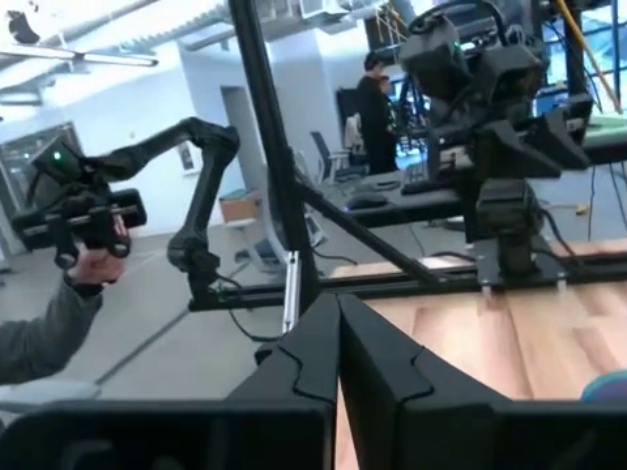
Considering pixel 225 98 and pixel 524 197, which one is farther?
pixel 225 98

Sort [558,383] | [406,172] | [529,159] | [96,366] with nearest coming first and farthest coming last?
[529,159]
[558,383]
[406,172]
[96,366]

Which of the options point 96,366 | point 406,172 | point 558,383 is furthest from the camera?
point 96,366

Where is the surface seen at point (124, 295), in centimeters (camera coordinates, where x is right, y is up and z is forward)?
(-179.0, -57.5, 393.0)

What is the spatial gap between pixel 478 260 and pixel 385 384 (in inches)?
30.15

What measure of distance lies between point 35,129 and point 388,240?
5.485 meters

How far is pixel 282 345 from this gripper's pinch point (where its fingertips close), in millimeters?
36

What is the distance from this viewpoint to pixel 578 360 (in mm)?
493

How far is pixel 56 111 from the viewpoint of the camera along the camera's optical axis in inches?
199.13

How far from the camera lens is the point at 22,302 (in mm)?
3821

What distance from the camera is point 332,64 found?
5233 millimetres

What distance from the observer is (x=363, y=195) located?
127.1 cm

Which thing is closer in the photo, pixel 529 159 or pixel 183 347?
pixel 529 159

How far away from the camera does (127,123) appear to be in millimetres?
5156

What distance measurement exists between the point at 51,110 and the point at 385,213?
5.373m

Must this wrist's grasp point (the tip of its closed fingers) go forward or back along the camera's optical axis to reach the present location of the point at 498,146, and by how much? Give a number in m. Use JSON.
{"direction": "forward", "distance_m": 0.314}

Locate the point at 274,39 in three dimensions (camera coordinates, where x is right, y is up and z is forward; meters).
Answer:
(-0.475, 2.390, 5.157)

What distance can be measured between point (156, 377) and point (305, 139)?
3.691m

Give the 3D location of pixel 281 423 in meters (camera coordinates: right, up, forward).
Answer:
(-0.003, -0.016, 0.035)

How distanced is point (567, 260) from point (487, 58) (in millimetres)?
419

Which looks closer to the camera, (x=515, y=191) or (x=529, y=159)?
(x=529, y=159)

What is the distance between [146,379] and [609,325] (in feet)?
7.859

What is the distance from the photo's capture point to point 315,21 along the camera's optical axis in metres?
5.118

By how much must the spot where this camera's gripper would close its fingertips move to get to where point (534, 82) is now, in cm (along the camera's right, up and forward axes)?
(22.2, 17.7, 33.2)

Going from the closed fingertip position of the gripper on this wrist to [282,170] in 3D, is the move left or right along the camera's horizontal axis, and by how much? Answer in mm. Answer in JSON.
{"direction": "left", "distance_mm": 61}

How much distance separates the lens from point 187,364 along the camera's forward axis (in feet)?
8.110

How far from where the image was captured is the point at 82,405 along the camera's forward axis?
3.4cm
